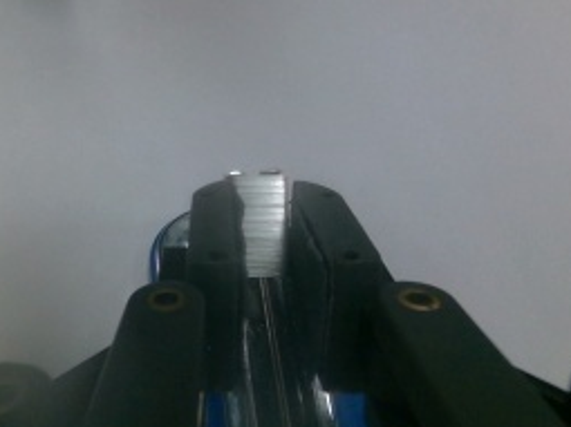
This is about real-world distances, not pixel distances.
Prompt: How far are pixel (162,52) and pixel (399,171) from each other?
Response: 105mm

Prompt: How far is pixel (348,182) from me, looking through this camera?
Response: 174mm

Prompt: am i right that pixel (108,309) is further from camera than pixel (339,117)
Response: no

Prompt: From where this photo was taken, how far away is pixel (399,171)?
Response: 179mm

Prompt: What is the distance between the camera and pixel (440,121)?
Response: 193mm

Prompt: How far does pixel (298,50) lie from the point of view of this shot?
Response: 202mm

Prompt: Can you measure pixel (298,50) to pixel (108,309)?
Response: 129mm

